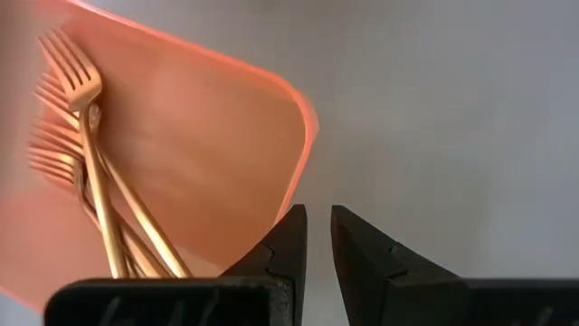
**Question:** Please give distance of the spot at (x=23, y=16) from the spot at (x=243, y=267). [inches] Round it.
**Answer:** 9

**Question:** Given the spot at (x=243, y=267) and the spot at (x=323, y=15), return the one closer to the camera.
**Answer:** spot at (x=243, y=267)

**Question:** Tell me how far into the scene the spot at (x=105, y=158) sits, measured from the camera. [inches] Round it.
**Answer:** 6

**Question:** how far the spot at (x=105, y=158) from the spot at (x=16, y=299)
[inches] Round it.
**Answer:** 6

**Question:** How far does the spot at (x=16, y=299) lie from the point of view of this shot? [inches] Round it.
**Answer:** 8

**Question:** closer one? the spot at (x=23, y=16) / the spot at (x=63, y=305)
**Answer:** spot at (x=63, y=305)

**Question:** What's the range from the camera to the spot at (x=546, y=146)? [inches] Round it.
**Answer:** 5

